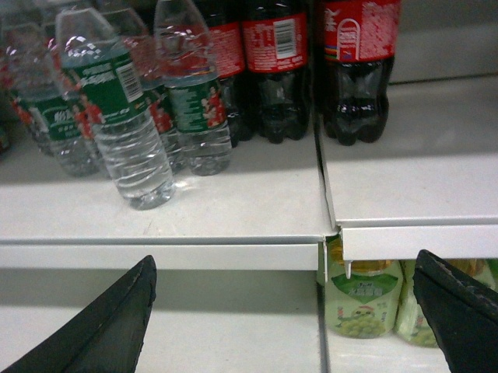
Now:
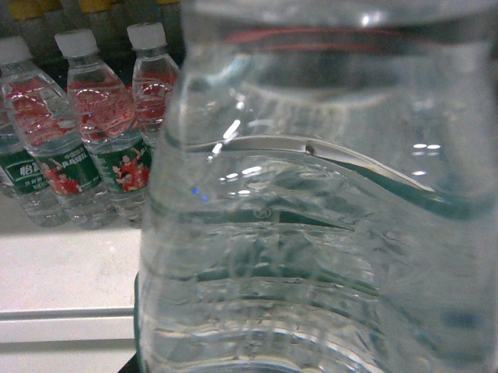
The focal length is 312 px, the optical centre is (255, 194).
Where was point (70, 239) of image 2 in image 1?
[95, 186]
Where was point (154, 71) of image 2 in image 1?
[174, 13]
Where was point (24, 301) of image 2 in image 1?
[50, 231]
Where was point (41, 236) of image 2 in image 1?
[70, 184]
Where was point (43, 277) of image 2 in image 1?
[69, 213]
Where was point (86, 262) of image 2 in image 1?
[107, 203]
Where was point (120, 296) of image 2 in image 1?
[135, 229]
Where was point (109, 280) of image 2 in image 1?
[126, 217]
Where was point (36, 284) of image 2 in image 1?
[61, 219]
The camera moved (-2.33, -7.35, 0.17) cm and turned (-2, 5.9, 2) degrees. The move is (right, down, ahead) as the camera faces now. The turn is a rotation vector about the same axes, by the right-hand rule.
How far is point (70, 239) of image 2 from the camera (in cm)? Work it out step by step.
Same point in image 1: (95, 186)
Lens distortion: small
Without the rotation = (95, 186) rotated by (2, -5.9, -2) degrees = (51, 181)
Parallax in y = 181 - 239 = -58 px
Pixels from centre = 181 - 194 = -13 px
Depth = (focal length · move down - pixels from centre · move ahead) / parallax = (312 · (-7.35) - (-13) · 0.17) / (-58) = (-2293.2 - (-2.21)) / (-58) = -2290.99 / (-58) = 39.5 cm
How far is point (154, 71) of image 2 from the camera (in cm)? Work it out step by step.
Same point in image 1: (174, 13)
Lens distortion: small
Without the rotation = (174, 13) rotated by (2, -5.9, -2) degrees = (130, -5)
Parallax in y = -5 - 71 = -76 px
Pixels from centre = -5 - 194 = -199 px
Depth = (focal length · move down - pixels from centre · move ahead) / parallax = (312 · (-7.35) - (-199) · 0.17) / (-76) = (-2293.2 - (-33.83)) / (-76) = -2259.37 / (-76) = 29.7 cm
